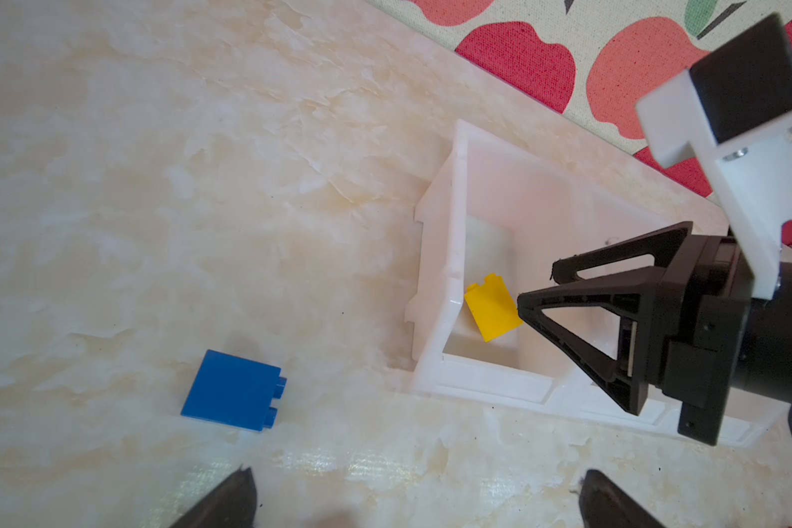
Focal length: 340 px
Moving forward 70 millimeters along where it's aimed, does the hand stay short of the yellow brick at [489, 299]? Yes
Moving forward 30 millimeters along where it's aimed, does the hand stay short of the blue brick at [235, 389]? Yes
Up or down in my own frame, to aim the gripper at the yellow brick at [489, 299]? Down
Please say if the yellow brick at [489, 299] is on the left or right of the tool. right
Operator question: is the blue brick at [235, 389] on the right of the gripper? No
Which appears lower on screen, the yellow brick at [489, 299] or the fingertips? The fingertips
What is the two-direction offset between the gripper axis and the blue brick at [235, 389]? Left 93 millimeters, then down 33 millimeters
